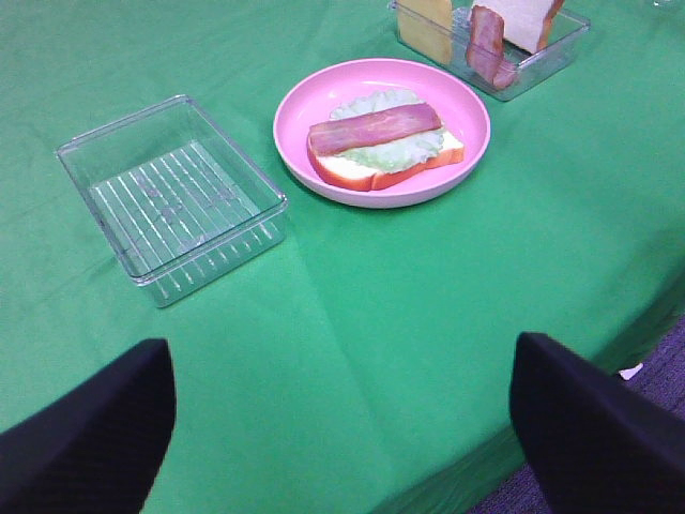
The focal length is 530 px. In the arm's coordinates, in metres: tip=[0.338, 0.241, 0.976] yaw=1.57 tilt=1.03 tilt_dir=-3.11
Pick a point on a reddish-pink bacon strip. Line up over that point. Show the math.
Reddish-pink bacon strip: at (371, 129)
Where the gripper would land: below the image
Offset right in the image ≈ 0.026 m
Offset up in the image ≈ 0.346 m
Image right, in the arm's axes = (cos(yaw), sin(yaw)) = (cos(1.57), sin(1.57)) = (0.001, 1.000)
Image up, in the arm's axes = (-sin(yaw), cos(yaw)) = (-1.000, 0.001)
Move = offset right × image right + offset up × image up = 0.026 × (0.001, 1.000) + 0.346 × (-1.000, 0.001) = (-0.346, 0.026) m
Goal = tip + move = (0.338, 0.241) + (-0.346, 0.026) = (-0.008, 0.267) m
Distance to move = √((-0.346)² + 0.026²) = 0.347 m
Lined up to begin with (within 0.02 m)? 0.347 ≥ 0.02, so no
